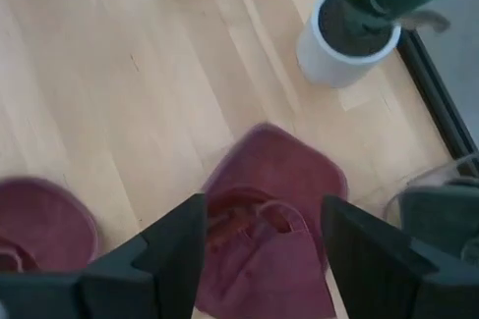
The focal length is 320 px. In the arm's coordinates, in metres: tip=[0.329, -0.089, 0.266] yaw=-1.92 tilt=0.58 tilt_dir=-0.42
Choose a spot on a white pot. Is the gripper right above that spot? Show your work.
White pot: at (344, 29)
Where the gripper would land: (235, 225)
Error right in the picture: about 0.109 m
Error up in the picture: about 0.197 m
Picture right, in the arm's axes = (cos(yaw), sin(yaw)) = (cos(-1.92), sin(-1.92)) = (-0.342, -0.940)
Picture up, in the arm's axes = (-sin(yaw), cos(yaw)) = (0.940, -0.342)
Move = error right * picture right + error up * picture up = 0.109 * (-0.342, -0.940) + 0.197 * (0.940, -0.342) = (0.148, -0.170) m
New position = tip + move = (0.329, -0.089) + (0.148, -0.170) = (0.477, -0.259) m
Distance to move = sqrt(0.148^2 + (-0.170)^2) = 0.225 m
Lined up (within 0.02 m)? 0.225 >= 0.02, so no
